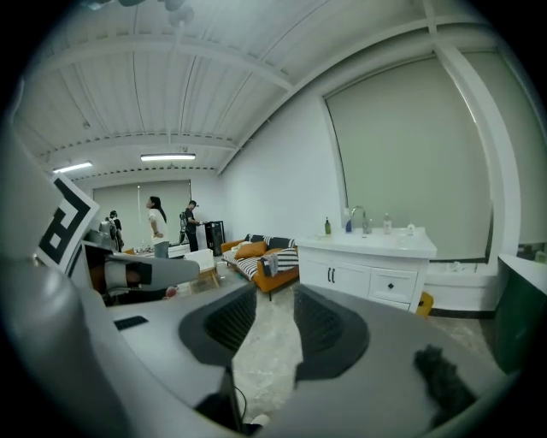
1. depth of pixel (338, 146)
Its depth is about 1.36 metres.
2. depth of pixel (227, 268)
Its depth is about 2.59 metres.
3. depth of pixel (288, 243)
Its depth is about 1.86 metres.
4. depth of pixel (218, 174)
Its depth is about 4.18 metres.
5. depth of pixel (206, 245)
Its depth is about 3.76 metres.
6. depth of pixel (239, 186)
Its depth is about 3.18 metres.
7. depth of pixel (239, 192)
About 3.21 metres.
